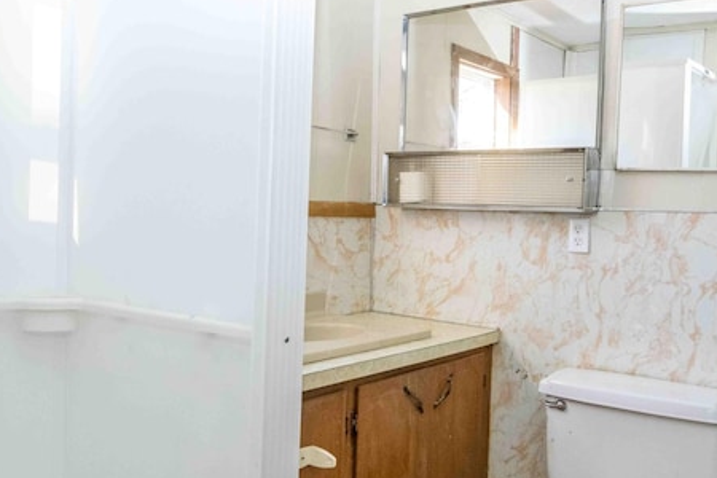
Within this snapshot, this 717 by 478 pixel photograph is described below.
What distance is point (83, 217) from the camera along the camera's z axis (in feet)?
6.04

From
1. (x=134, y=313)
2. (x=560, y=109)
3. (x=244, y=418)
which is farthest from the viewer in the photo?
(x=560, y=109)

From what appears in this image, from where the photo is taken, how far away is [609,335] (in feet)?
7.64

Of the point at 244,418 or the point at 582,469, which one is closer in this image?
the point at 244,418

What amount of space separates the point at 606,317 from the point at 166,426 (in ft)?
4.53

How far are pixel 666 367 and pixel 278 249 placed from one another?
138cm

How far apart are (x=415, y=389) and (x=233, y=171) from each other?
1.01m

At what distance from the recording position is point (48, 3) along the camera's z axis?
73.0 inches

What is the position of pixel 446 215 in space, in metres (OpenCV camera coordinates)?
(0.31, -0.08, 2.69)

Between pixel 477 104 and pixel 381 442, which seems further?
pixel 477 104

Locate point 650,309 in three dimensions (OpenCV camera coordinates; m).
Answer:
(0.88, 0.21, 2.25)

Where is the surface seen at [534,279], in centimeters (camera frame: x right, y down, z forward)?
(58, 13, 248)

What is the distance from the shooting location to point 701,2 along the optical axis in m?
2.15

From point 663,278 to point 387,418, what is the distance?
913 millimetres

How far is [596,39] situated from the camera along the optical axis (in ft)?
7.66

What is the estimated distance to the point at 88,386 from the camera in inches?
71.2

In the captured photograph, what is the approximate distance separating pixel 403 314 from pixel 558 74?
1003mm

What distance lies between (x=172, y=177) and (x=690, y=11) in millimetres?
1532

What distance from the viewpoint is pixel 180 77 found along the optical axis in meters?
1.60

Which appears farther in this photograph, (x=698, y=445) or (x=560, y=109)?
(x=560, y=109)

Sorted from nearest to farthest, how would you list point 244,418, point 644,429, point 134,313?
point 244,418, point 134,313, point 644,429

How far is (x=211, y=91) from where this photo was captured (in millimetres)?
1529

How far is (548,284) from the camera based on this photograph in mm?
2454
